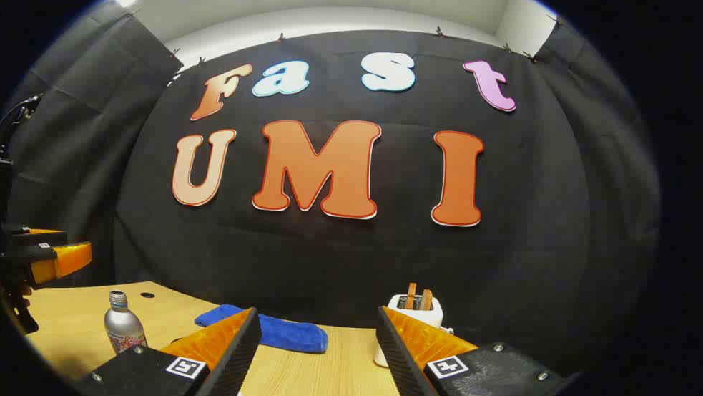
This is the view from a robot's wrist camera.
Is the spot at pixel (430, 198) more than 80 centimeters from where the picture was taken? Return a boolean.
=> False
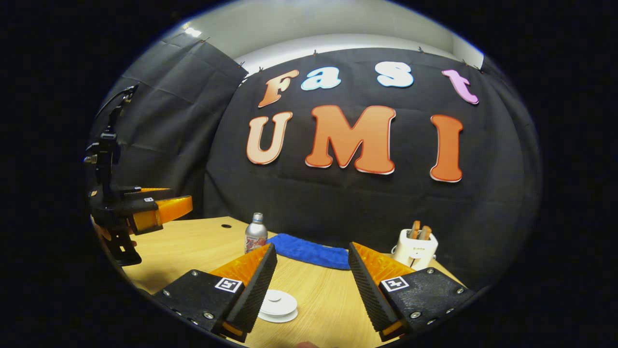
Is the spot at pixel (219, 196) more than 47 centimeters from where the picture was taken? Return a boolean.
=> True
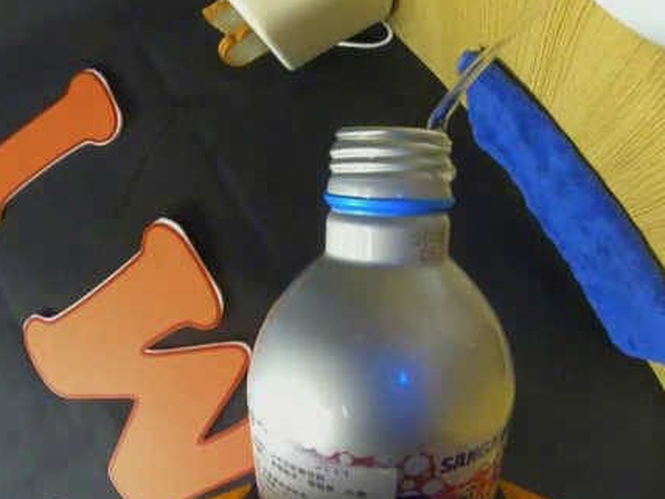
Is the spot at pixel (606, 129) more than 9 centimeters from where the picture was taken? Return a boolean.
=> True
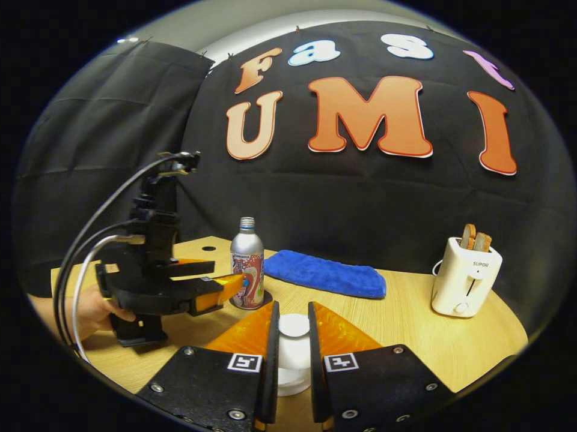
Is the spot at pixel (299, 360) more than 5.9 centimeters from where the picture was taken? Return a boolean.
=> True
